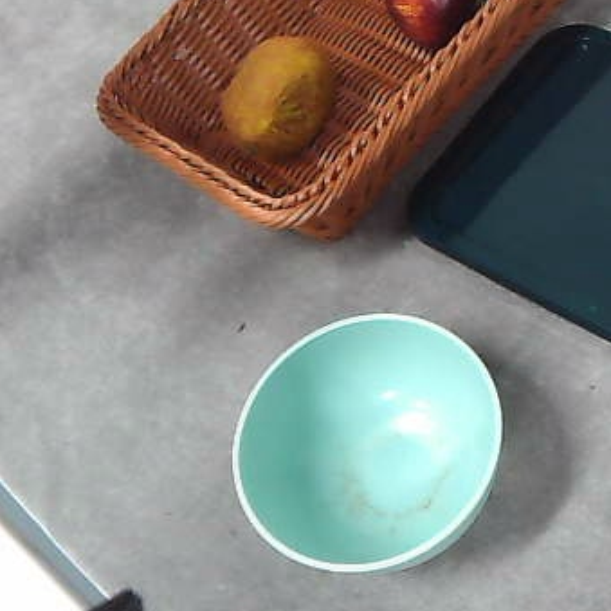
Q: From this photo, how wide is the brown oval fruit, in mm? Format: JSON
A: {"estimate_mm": 56}
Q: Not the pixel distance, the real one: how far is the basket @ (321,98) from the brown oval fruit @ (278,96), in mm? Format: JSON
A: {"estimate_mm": 26}
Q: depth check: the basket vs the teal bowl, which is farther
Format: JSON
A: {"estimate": "basket"}
